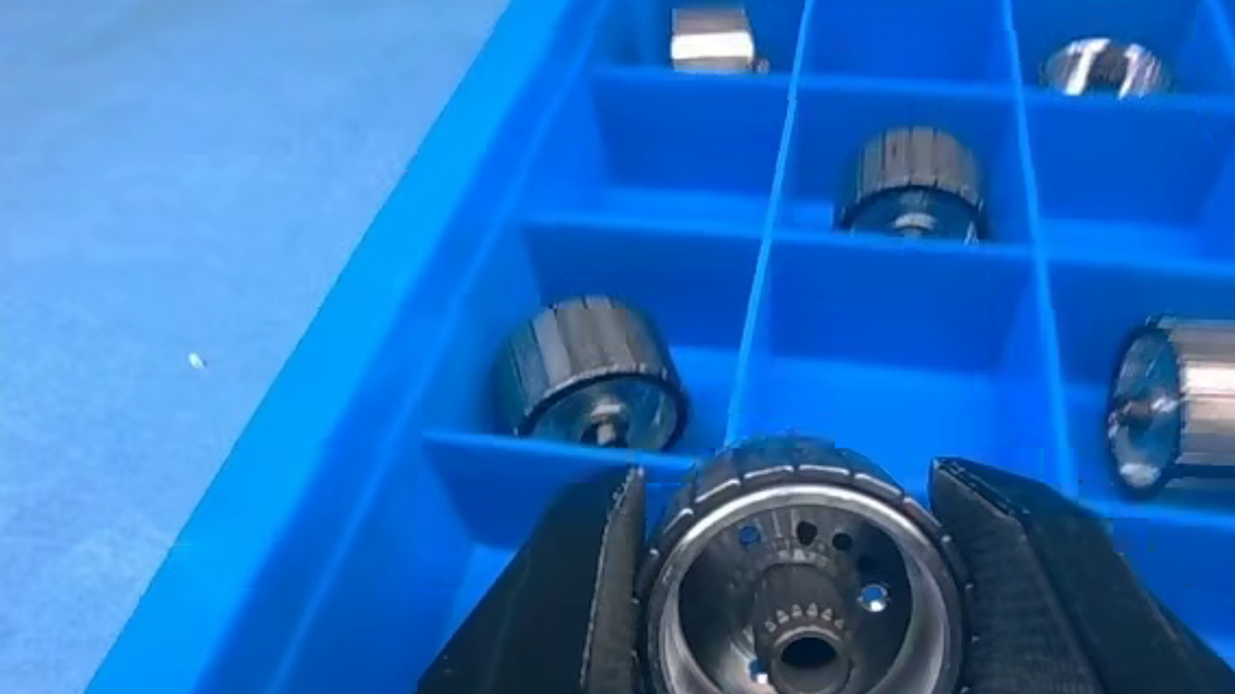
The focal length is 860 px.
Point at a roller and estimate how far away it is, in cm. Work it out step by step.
Pixel: (801, 614)
Opposite edges: (647, 621), (962, 615)
Size in the image = sqrt((962 - 647)^2 + (621 - 615)^2) = 315 px
Physical size: about 3.3 cm
Depth = focal length * physical size / size in the image = 860 * 3.3 / 315 = 9.0 cm
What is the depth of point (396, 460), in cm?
12.9
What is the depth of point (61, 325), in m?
0.230
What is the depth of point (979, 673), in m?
0.089
